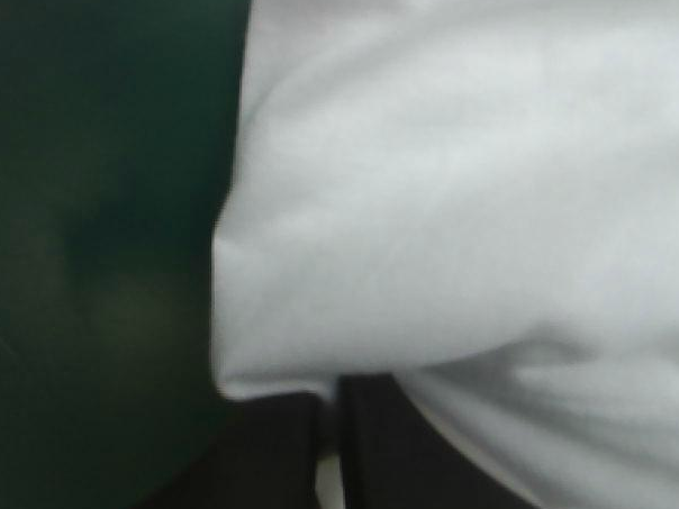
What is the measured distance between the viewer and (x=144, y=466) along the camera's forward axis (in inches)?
4.58

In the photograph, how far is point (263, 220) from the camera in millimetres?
94

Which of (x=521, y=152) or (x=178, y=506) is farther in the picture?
(x=521, y=152)

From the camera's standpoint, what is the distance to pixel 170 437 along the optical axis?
0.114 m

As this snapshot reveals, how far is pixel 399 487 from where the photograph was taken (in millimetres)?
67

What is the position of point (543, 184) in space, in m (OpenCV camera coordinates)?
(0.036, -0.012, 0.099)

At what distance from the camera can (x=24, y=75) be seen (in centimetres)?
8.4

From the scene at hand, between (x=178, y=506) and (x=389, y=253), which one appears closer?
(x=178, y=506)

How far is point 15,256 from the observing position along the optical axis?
0.096 meters

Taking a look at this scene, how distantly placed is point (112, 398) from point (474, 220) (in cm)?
7.6

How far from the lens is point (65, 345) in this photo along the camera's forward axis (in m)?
0.104

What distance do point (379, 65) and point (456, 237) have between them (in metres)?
0.033

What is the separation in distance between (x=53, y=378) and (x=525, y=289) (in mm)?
89

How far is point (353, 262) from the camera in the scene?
0.322 ft

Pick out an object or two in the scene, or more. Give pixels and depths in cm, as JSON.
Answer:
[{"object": "T-shirt", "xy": [446, 210], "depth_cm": 9.8}]

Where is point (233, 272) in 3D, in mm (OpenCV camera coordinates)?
(-18, 3, 95)

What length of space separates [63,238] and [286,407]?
1.88 inches
